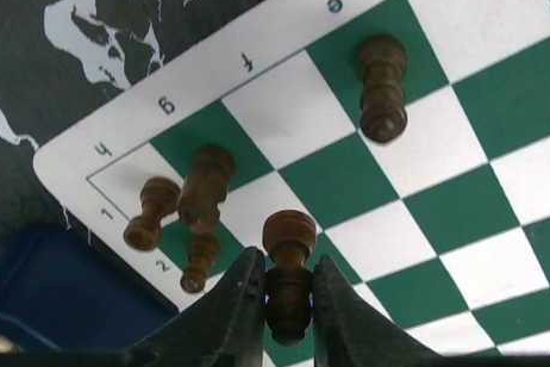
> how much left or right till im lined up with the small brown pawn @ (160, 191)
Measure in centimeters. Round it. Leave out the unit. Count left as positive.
+5
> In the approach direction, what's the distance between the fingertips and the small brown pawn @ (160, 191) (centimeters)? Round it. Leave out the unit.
6
